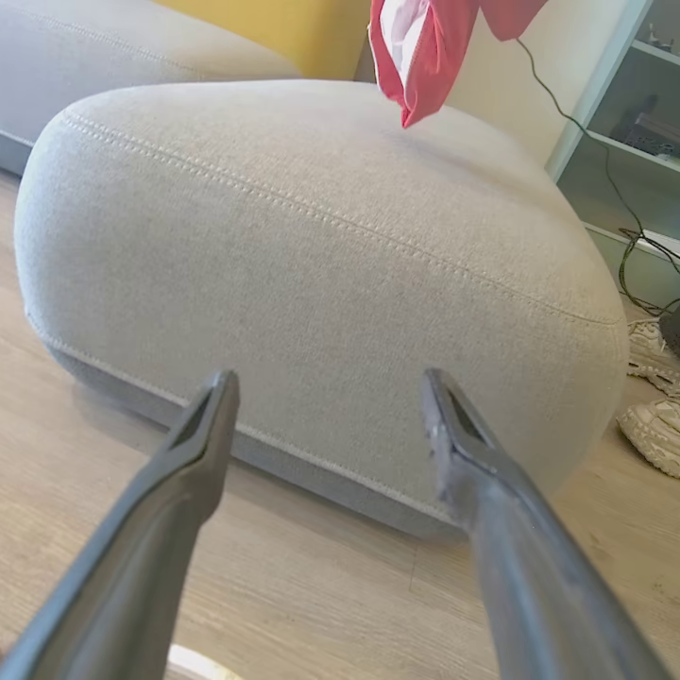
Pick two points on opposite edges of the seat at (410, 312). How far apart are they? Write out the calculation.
Actual size ≈ 53.0 cm
Edge pixels: (37, 147), (616, 404)
Size in pixels = √((616 - 37)² + (404 - 147)²) = 633 px
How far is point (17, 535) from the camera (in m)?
0.416
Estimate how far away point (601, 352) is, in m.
0.357
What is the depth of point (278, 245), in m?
0.360
